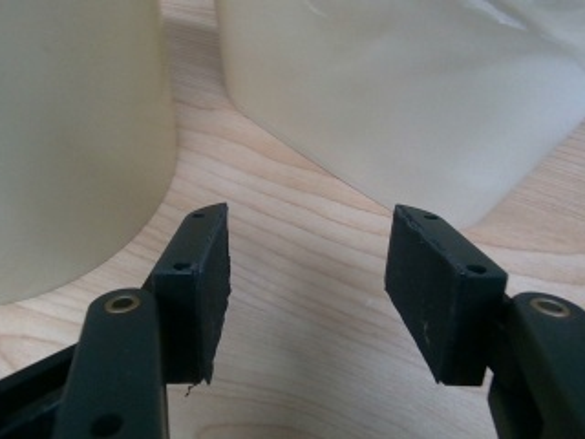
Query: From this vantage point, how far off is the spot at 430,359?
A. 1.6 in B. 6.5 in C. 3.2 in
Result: C. 3.2 in
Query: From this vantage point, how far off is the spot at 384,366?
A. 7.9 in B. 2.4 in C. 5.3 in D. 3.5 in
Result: C. 5.3 in
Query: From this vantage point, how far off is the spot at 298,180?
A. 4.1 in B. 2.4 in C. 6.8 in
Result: C. 6.8 in
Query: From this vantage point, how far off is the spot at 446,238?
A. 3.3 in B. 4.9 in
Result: A. 3.3 in
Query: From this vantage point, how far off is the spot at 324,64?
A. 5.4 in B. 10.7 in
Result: A. 5.4 in
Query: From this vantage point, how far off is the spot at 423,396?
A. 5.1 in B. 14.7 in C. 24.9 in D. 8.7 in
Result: A. 5.1 in
